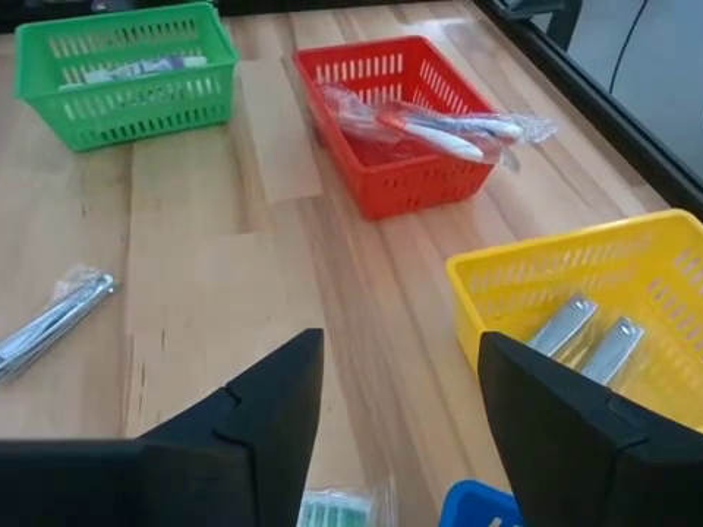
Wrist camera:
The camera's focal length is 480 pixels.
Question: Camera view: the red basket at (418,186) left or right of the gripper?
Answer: The red basket at (418,186)? right.

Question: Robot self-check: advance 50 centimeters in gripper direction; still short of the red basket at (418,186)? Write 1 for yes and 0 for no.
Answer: 0

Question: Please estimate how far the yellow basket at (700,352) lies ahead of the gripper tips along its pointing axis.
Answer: Approximately 13.4 centimeters.

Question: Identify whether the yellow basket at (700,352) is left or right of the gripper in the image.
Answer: Right, that's it.

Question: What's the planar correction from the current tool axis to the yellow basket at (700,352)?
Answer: Go 17.5 centimeters to the right and 8.1 centimeters down.

